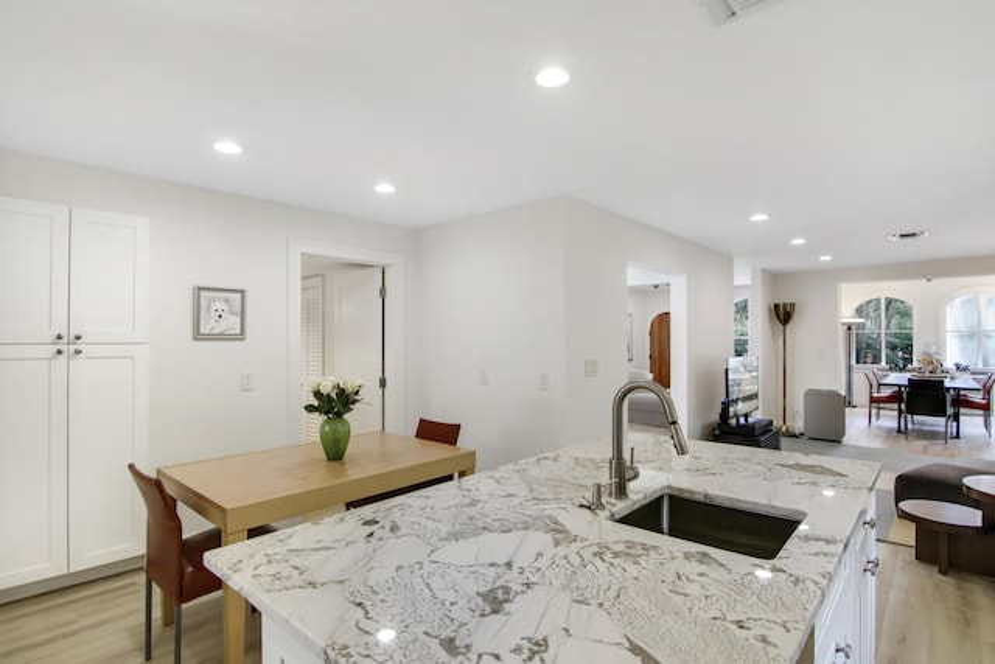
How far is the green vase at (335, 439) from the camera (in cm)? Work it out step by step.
Opposite edges: (335, 417), (335, 461)
Actual size ~ 22.7 cm
Size in the image = 461 - 417 = 44 px
Focal length ~ 520 px
Distance from the camera = focal length * actual size / size in the image = 520 * 22.7 / 44 = 268.3 cm
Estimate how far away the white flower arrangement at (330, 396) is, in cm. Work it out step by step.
Opposite edges: (309, 399), (363, 399)
Actual size ~ 28.2 cm
Size in the image = 363 - 309 = 54 px
Distance from the camera = focal length * actual size / size in the image = 520 * 28.2 / 54 = 271.6 cm
